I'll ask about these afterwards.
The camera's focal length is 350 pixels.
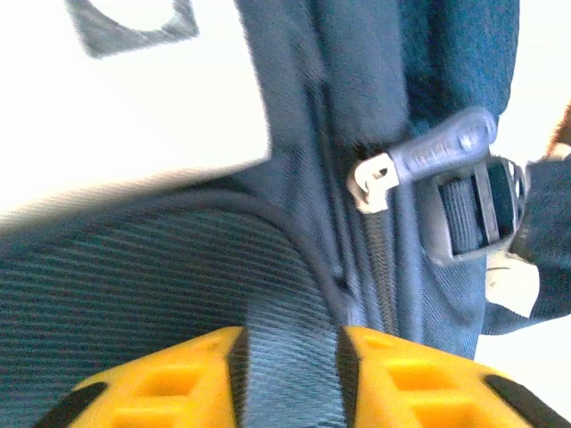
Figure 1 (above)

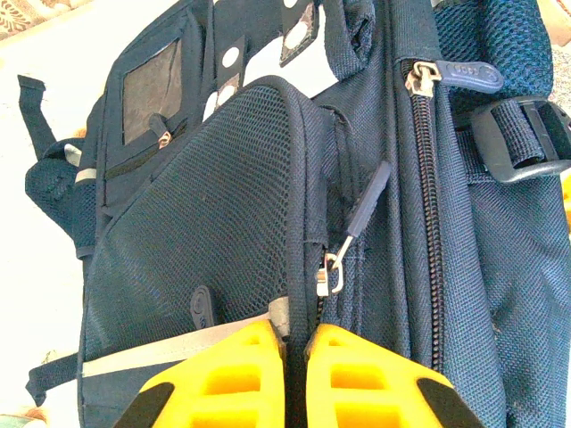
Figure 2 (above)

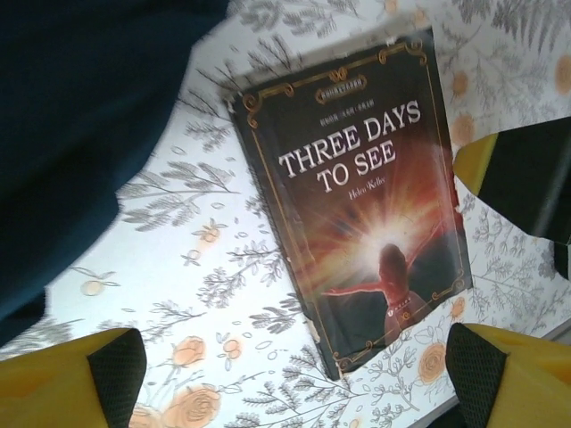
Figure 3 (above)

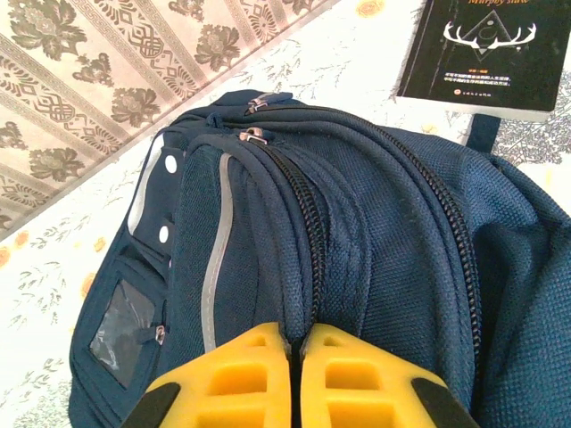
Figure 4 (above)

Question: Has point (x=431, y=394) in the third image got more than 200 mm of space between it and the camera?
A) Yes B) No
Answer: A

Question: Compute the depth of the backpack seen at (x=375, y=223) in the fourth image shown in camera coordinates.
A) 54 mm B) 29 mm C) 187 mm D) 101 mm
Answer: D

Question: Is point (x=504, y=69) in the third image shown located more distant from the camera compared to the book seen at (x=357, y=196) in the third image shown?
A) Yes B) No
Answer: A

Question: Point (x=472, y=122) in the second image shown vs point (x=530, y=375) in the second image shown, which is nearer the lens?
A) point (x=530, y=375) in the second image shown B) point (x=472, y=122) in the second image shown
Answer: A

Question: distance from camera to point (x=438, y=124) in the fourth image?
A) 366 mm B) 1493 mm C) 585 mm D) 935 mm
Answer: A

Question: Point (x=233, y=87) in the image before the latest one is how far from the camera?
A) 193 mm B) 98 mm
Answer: A

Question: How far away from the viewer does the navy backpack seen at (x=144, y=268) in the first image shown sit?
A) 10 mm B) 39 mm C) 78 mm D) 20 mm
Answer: C

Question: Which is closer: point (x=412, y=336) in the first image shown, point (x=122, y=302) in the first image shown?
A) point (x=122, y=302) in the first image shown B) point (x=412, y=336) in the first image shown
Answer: A

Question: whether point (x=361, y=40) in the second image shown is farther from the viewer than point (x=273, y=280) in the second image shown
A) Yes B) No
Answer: A

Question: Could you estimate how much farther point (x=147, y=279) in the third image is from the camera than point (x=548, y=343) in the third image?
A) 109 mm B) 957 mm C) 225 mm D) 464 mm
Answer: A

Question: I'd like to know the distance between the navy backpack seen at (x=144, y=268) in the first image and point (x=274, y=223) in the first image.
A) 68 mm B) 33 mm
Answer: B

